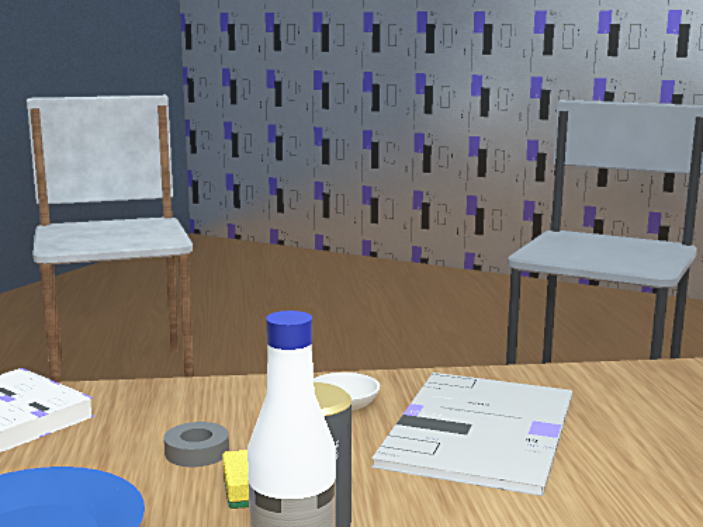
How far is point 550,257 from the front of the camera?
8.089ft

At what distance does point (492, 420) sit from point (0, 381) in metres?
0.56

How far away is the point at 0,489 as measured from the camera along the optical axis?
80.9 cm

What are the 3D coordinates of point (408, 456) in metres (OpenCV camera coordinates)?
(0.056, 0.188, 0.887)

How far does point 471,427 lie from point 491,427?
21 millimetres

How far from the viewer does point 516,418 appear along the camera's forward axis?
3.200 feet

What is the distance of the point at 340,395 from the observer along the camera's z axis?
74.8cm

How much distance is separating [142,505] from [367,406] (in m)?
0.33

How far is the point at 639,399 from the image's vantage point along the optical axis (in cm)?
105.1

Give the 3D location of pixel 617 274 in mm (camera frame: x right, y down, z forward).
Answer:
(677, 29, 2327)

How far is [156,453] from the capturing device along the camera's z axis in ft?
2.99

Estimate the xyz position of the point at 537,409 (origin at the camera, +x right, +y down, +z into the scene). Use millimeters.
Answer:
(204, 160, 997)

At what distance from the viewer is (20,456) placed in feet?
2.97

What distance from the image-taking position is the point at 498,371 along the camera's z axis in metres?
1.14

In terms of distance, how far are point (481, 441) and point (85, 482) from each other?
387mm

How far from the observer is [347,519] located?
76.3cm
